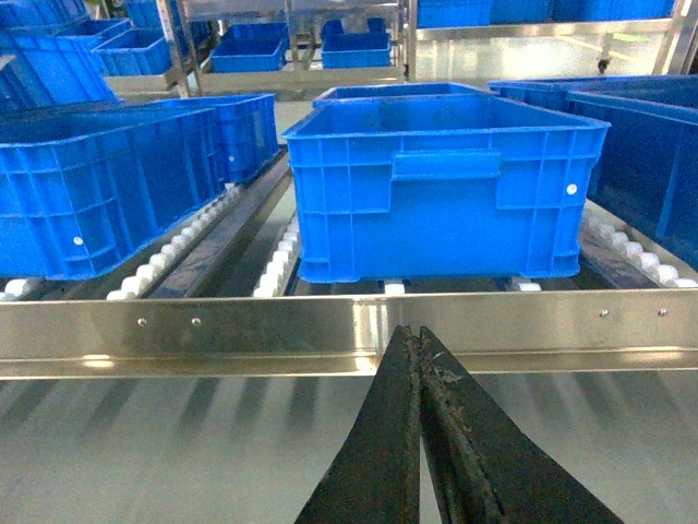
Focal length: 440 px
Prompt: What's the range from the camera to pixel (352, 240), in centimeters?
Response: 47.1 cm

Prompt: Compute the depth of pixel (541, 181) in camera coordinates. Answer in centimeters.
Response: 43.8 cm

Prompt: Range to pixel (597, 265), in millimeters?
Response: 483 mm

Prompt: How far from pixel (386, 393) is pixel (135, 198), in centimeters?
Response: 61.1 cm

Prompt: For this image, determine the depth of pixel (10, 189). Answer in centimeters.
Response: 47.6 cm

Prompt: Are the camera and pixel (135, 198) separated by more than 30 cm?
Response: yes

